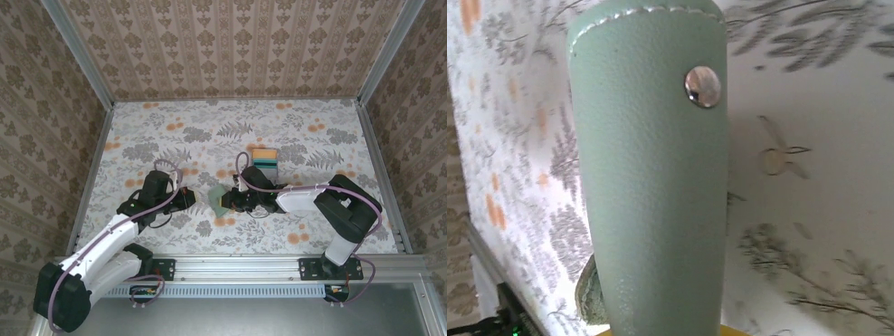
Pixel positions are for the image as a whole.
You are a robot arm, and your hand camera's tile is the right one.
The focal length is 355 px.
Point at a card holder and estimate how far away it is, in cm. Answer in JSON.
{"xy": [650, 200], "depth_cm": 5.3}
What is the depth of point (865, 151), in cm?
8.2
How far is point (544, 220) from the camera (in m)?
0.269
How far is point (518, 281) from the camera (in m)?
0.373
